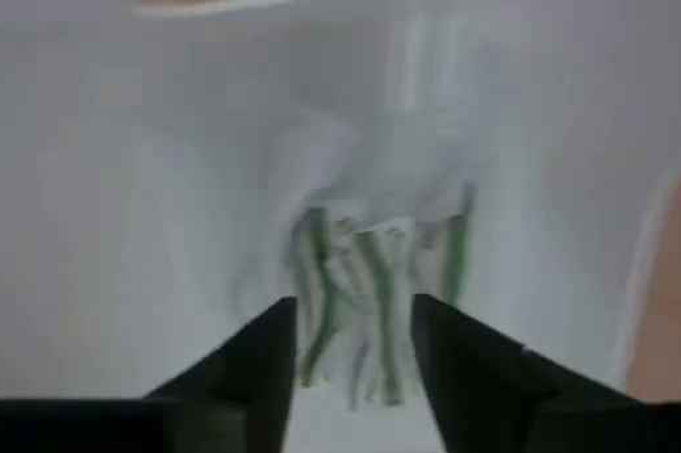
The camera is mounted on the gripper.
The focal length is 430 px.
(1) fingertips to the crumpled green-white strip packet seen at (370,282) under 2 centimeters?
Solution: No.
